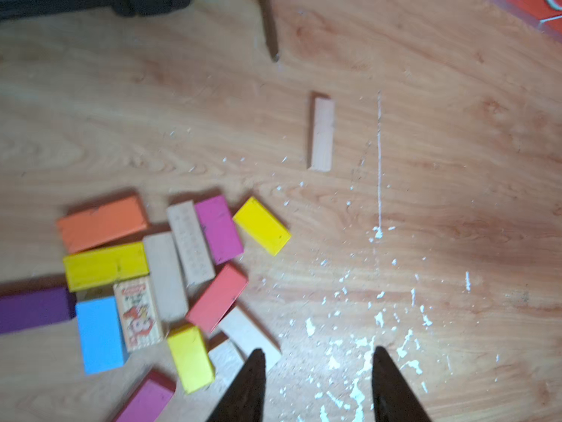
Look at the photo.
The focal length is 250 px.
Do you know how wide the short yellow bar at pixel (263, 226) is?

Probably around 3.1 cm.

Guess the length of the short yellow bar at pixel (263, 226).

Estimated 6.0 cm.

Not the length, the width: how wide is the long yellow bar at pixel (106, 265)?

Just about 3.1 cm.

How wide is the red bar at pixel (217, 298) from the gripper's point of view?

roughly 3.1 cm

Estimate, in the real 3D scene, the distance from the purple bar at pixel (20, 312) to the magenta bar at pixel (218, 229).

Just about 16.3 cm.

